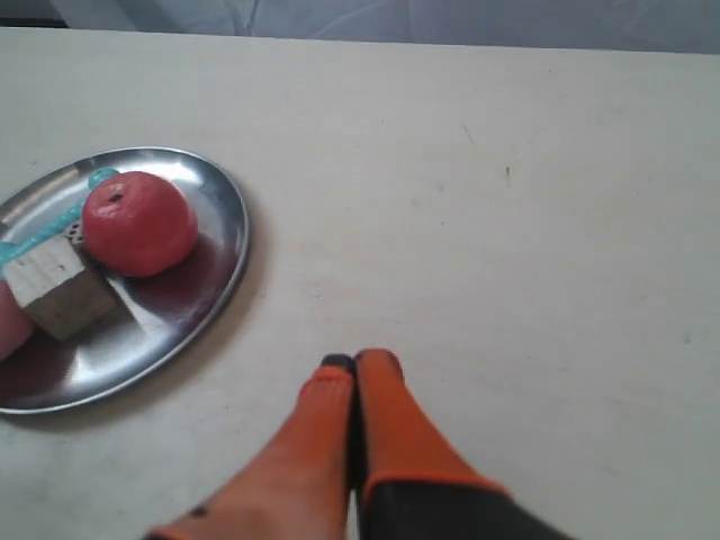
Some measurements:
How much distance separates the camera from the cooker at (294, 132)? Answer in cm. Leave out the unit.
Cooker not visible
Would the plate at (223, 243) be more than 100 cm from the camera in this shot? Write 1 for yes and 0 for no.
0
Between the point at (437, 46) and the point at (273, 475), what's the distance? Answer in cm. Leave out the unit.
59.7
How much distance separates the camera from the point at (612, 140)? Answer in cm. Leave out the unit.
48.1
